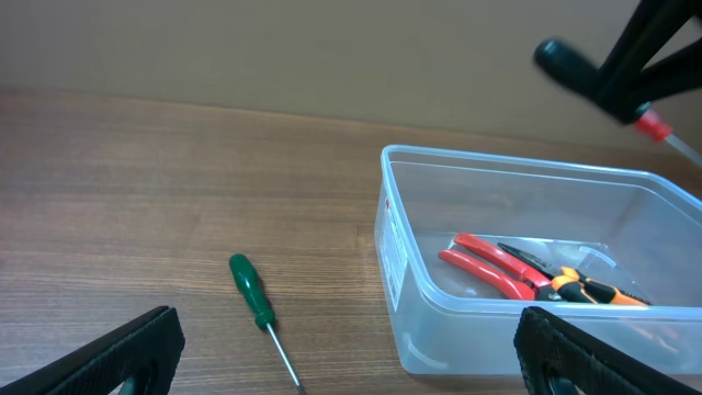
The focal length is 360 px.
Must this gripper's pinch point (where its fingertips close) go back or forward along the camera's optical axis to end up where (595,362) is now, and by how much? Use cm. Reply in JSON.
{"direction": "back", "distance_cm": 2.9}

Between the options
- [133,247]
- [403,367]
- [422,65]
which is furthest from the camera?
[422,65]

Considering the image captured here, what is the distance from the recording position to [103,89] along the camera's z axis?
1.809ft

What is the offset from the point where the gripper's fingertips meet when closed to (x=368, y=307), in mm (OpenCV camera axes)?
(14, 59, 206)

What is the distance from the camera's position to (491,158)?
352 mm

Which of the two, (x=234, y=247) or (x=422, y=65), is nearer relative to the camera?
(x=234, y=247)

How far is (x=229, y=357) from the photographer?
248 mm

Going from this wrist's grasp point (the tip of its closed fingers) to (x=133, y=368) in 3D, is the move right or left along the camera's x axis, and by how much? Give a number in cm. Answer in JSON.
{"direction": "left", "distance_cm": 4.6}

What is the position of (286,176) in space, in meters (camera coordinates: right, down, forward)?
(-0.082, -0.028, 0.444)

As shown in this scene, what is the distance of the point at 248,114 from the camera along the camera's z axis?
1.880 feet

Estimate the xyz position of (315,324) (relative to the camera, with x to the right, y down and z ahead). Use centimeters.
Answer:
(-2.9, 9.9, 28.1)

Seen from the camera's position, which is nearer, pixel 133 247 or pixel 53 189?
pixel 133 247

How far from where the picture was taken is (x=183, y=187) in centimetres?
39.6

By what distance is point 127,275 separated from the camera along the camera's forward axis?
0.948ft

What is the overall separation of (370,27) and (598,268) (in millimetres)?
441

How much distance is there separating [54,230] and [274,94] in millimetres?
361

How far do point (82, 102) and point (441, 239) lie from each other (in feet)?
1.790

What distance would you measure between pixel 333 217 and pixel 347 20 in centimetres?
31.8

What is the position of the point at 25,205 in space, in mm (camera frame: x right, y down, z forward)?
(-311, 7, 335)

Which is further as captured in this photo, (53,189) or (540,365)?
(53,189)

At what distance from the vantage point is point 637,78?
20.6 cm

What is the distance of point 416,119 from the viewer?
63.5cm

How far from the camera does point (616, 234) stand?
40.0 centimetres

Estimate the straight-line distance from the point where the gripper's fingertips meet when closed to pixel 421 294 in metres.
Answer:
0.114

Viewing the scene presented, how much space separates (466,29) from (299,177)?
356 millimetres

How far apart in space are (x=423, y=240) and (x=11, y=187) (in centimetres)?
42.2

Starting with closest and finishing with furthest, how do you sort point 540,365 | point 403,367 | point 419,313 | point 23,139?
point 540,365
point 419,313
point 403,367
point 23,139
